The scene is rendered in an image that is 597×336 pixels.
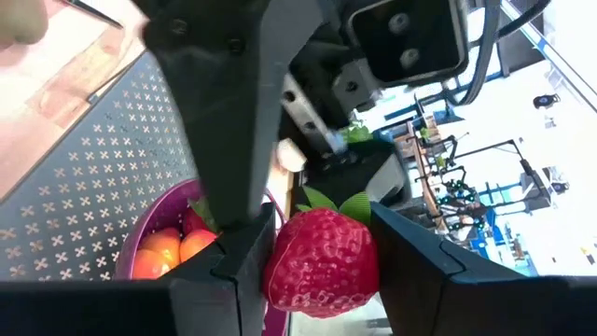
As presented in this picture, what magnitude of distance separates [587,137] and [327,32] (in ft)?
15.202

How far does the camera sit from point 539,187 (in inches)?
139.12

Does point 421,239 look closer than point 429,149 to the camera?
Yes

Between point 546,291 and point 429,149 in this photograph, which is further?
point 429,149

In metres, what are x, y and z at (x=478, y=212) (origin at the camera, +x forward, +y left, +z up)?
(3.748, -2.248, -0.577)

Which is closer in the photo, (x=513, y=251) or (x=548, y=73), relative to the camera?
(x=513, y=251)

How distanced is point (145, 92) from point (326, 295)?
10.90 inches

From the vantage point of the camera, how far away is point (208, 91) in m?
0.090

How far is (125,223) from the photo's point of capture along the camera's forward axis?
23.8 cm

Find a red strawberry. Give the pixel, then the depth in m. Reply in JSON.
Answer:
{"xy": [321, 261], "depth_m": 0.085}

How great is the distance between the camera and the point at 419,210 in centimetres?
365.2

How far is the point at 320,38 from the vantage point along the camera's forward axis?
0.142 metres

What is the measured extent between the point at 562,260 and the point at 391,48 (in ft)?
13.994

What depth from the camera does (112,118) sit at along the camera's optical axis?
0.829ft

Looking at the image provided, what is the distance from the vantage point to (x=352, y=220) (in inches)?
3.80

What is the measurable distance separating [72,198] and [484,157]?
4.591 metres

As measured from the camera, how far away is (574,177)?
11.067 ft

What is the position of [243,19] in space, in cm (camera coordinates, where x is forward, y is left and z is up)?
(8.5, 1.5, 4.1)
